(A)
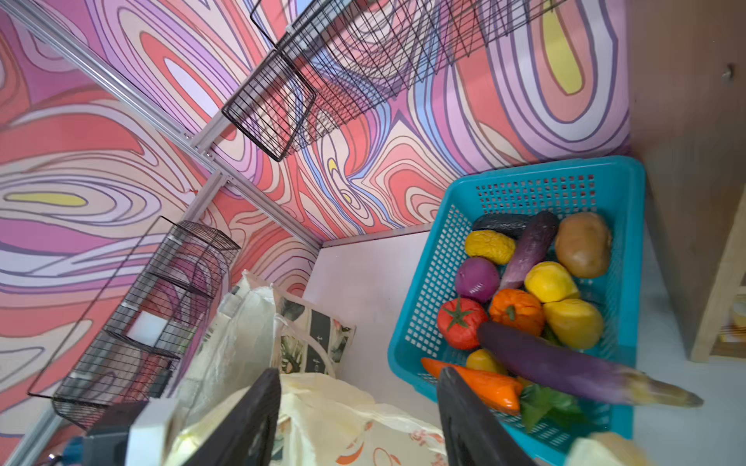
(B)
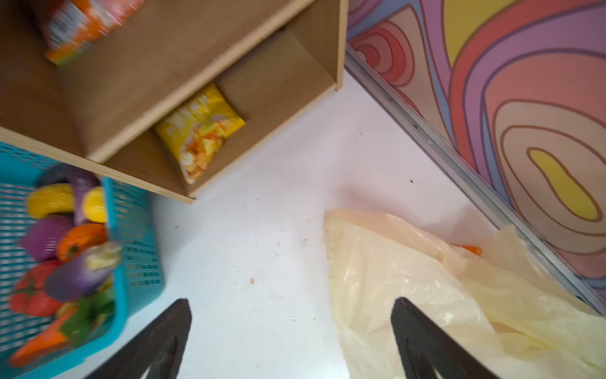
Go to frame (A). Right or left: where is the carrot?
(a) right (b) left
(a)
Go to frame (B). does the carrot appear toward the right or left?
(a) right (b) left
(b)
